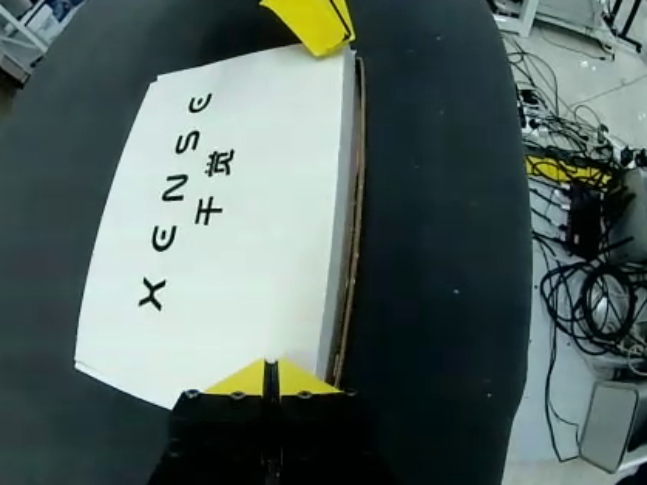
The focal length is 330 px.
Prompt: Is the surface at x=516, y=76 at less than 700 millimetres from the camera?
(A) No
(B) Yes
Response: A

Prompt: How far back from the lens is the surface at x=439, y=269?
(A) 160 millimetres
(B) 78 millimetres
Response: A

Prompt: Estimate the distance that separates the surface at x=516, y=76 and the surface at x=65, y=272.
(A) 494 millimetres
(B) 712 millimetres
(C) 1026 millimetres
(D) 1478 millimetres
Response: D

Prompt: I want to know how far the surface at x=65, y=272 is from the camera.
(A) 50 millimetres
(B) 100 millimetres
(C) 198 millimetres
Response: C

